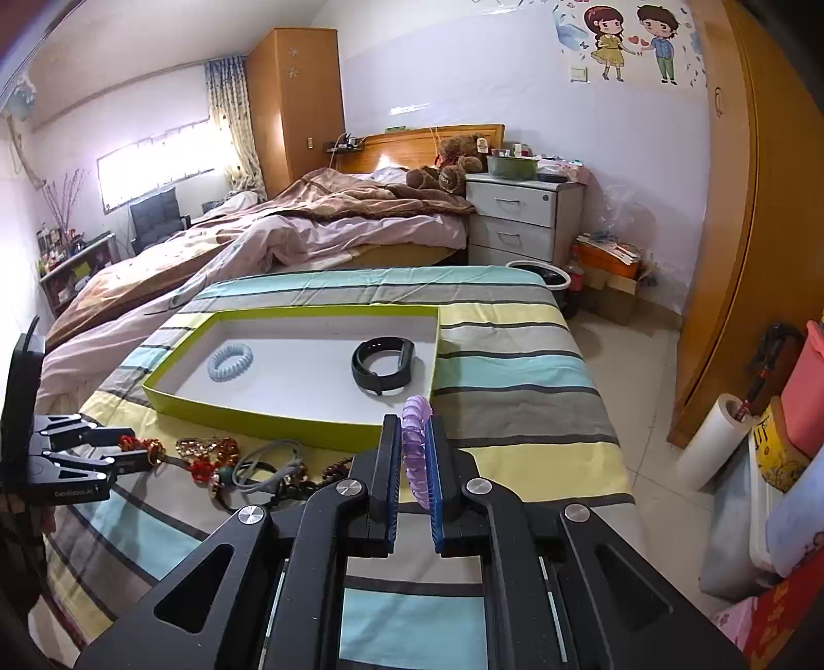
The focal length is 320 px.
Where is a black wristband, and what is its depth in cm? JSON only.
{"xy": [367, 380], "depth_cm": 25.1}
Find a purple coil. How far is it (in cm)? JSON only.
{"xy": [416, 413], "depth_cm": 13.2}
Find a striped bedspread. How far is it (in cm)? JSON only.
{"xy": [516, 399], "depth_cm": 23.6}
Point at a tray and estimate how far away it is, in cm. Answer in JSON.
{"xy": [298, 389], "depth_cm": 26.4}
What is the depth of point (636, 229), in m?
1.12
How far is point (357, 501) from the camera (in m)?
0.07
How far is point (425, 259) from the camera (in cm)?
120.6
